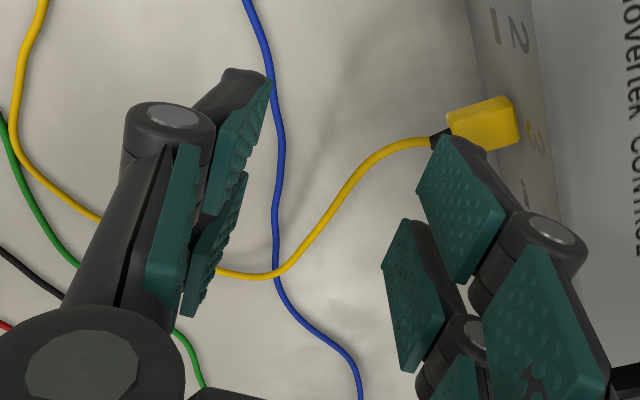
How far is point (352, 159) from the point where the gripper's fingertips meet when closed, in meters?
0.115

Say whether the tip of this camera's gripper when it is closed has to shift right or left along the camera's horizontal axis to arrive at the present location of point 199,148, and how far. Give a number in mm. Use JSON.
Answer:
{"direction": "left", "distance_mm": 24}

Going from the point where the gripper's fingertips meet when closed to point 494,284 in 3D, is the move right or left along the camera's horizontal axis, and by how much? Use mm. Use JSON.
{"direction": "right", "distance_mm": 32}

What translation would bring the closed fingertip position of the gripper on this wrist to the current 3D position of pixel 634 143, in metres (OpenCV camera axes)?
(0.094, -0.020, 0.014)

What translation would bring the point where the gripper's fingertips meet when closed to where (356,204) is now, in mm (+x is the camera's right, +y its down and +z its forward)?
(17, 0, 124)

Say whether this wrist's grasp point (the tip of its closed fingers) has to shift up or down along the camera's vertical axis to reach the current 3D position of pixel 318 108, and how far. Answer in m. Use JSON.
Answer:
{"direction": "up", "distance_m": 0.047}

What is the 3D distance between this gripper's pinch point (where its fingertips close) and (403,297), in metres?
0.032

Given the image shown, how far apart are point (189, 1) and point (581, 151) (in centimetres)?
16.9

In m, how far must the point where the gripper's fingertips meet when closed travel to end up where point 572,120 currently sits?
0.079

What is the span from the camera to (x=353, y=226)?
260 mm

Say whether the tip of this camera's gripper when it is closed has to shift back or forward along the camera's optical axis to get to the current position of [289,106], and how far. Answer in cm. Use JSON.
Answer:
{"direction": "forward", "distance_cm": 9.9}

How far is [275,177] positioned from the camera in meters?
0.247

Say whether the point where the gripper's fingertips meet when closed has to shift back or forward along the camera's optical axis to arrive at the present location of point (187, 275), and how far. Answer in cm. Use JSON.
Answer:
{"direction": "back", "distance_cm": 2.3}

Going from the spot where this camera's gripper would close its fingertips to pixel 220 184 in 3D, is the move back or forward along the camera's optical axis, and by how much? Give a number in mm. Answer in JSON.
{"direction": "back", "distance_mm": 34}

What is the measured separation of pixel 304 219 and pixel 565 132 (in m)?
0.146

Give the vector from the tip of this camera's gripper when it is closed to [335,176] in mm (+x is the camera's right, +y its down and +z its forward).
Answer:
(5, -15, 116)

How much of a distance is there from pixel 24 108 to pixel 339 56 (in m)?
0.159

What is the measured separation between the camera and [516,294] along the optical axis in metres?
0.082

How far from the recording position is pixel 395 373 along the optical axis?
0.314 metres

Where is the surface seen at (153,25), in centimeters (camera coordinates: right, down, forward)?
(-7.6, -8.0, 21.2)
